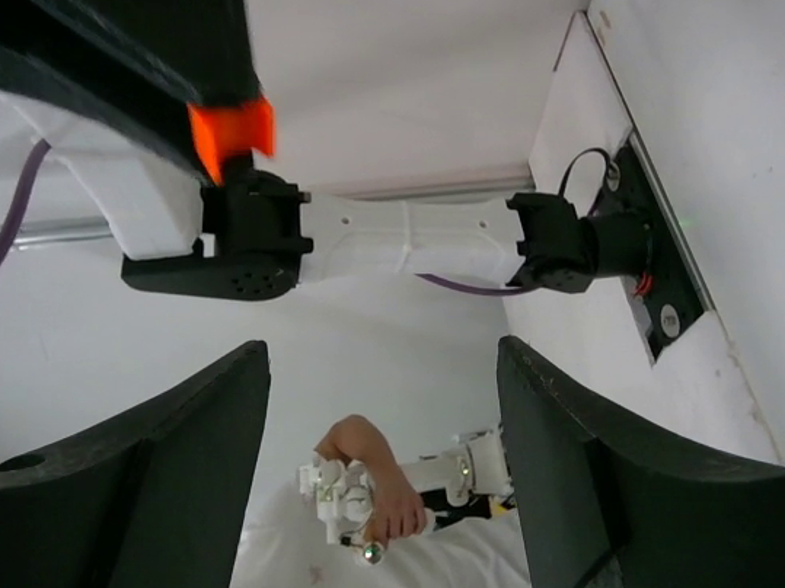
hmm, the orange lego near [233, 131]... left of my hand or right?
left
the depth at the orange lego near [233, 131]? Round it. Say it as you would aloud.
thirteen centimetres
